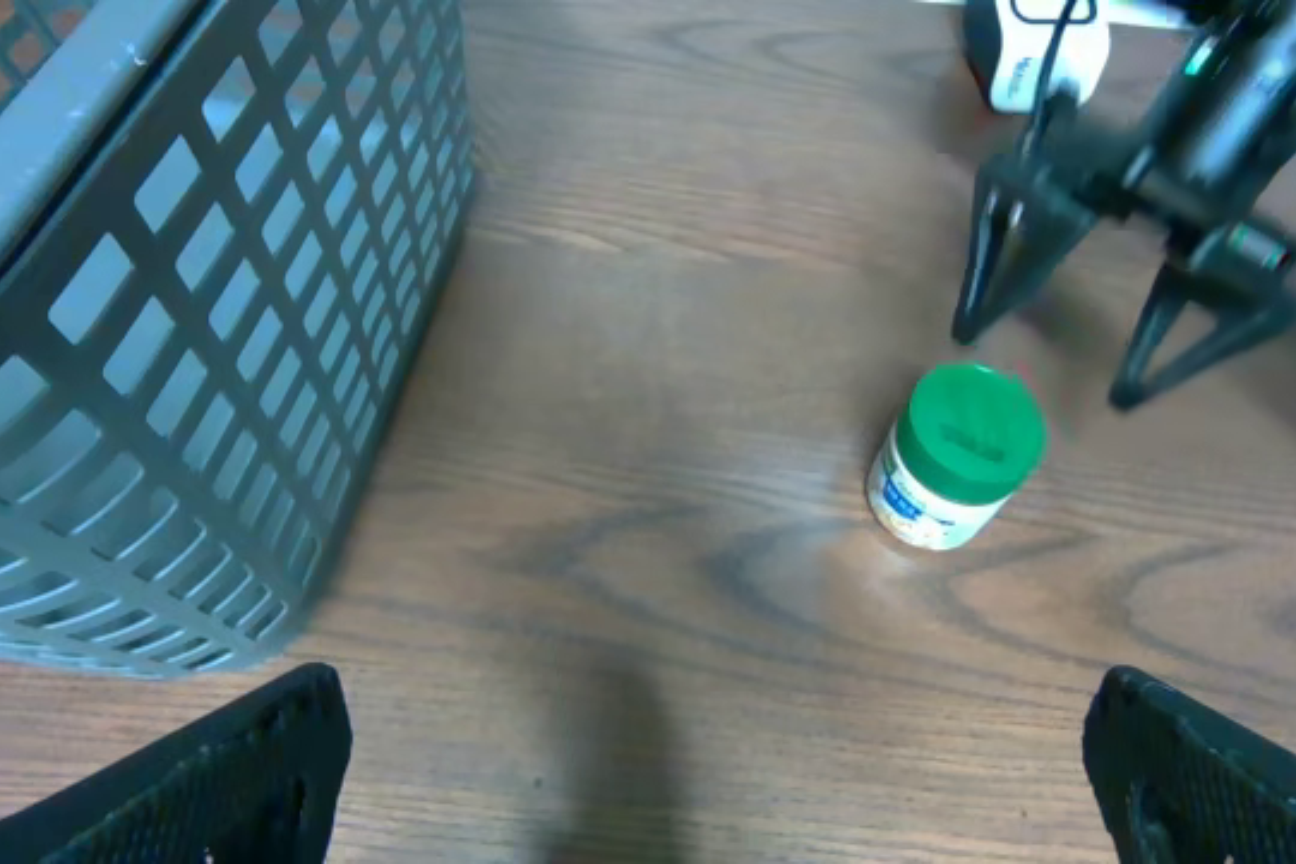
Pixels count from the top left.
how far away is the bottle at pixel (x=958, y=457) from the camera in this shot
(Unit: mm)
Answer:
It's 345 millimetres away.
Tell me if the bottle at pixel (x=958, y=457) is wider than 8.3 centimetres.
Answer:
Nope.
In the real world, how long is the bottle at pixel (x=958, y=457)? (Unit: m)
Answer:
It comes to about 0.104 metres.
